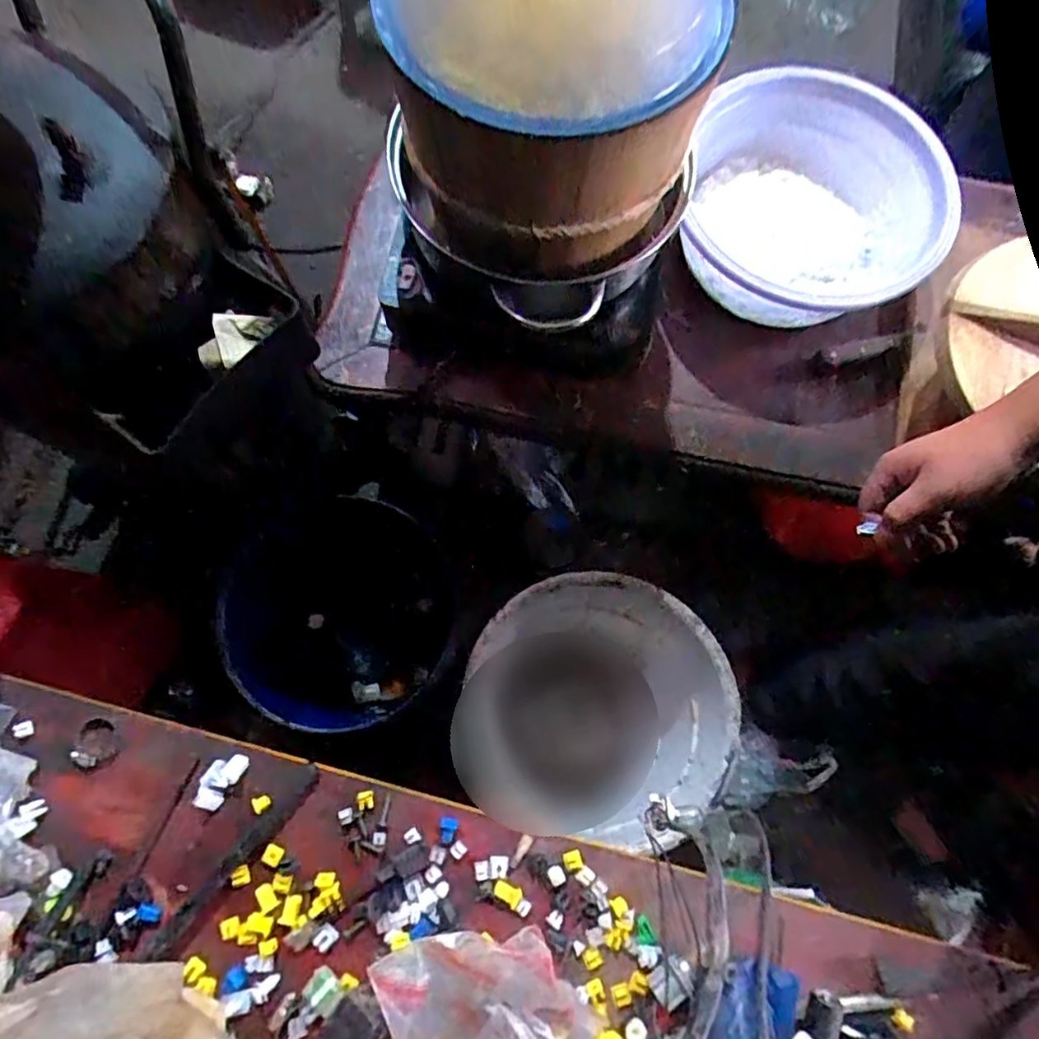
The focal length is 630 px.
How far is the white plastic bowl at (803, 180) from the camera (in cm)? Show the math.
Edge pixels: (687, 205), (962, 203)
Physical span: about 34.5 cm
Apparent span = sqrt((962 - 687)^2 + (205 - 203)^2) = 275 px
Distance = focal length * physical span / apparent span = 630 * 34.5 / 275 = 79.0 cm
